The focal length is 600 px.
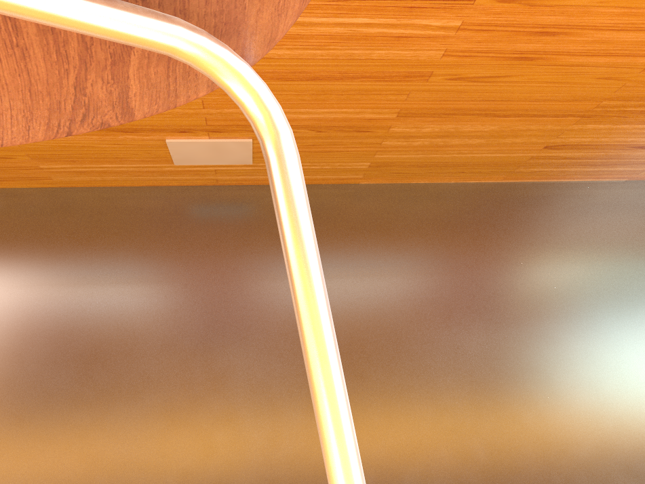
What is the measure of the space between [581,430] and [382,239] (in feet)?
1.49

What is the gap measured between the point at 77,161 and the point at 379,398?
1.92 ft

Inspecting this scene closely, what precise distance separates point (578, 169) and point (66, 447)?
931 millimetres

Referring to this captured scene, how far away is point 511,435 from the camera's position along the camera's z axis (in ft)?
3.20

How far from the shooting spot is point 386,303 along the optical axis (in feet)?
3.28

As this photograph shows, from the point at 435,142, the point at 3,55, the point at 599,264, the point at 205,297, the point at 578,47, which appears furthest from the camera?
the point at 599,264

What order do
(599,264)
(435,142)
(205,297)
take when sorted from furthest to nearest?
(599,264) → (205,297) → (435,142)

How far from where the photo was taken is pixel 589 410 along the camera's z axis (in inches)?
39.3

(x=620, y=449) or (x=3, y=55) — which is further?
(x=620, y=449)

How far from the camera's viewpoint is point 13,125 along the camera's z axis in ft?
0.72

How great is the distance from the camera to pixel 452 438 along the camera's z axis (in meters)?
0.96

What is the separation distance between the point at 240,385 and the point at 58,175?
43cm

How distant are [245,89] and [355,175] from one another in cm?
80

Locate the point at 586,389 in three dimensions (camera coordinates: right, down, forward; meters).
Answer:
(0.44, 0.25, 1.01)

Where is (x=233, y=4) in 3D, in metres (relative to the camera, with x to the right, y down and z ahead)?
(-0.03, -0.08, 0.20)

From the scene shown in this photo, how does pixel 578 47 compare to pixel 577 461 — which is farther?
pixel 577 461

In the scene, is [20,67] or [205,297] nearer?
[20,67]

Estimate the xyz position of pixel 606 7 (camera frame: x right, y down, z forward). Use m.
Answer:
(0.26, -0.22, 0.55)

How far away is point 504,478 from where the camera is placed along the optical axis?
0.96 meters

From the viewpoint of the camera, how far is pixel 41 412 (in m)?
0.90

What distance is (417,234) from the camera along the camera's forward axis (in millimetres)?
1031

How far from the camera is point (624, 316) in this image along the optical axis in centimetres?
104

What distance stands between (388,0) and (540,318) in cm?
68
